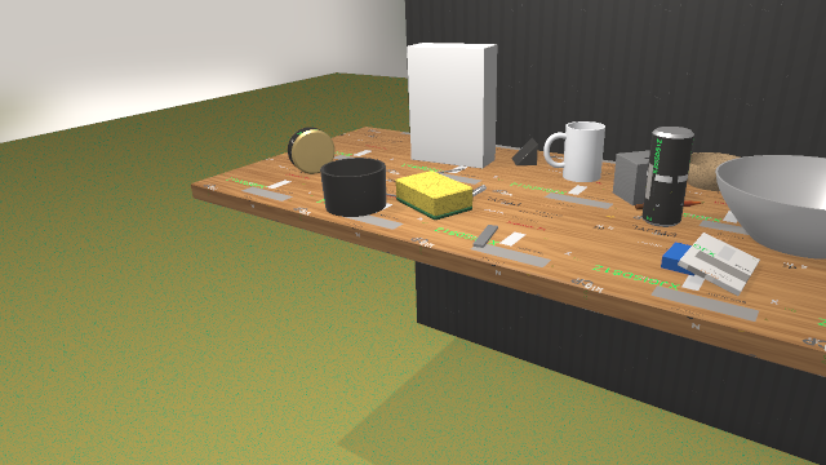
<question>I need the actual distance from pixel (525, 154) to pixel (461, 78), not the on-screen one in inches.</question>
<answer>Approximately 8 inches.</answer>
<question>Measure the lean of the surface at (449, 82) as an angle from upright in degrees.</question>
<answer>Approximately 0 degrees.</answer>
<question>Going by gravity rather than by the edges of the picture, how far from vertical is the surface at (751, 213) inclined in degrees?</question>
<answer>Approximately 30 degrees.</answer>
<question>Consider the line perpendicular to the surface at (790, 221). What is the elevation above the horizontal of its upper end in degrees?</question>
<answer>Approximately 27 degrees.</answer>
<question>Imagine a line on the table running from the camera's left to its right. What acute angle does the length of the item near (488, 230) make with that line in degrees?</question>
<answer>Approximately 66 degrees.</answer>
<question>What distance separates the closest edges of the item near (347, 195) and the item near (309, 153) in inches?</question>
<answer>Approximately 6 inches.</answer>
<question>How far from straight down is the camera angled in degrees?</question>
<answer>Approximately 67 degrees.</answer>
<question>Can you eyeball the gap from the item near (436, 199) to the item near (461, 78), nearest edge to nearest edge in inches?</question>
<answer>Approximately 6 inches.</answer>
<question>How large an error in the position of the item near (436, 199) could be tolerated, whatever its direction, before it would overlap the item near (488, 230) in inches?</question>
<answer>Approximately 3 inches.</answer>
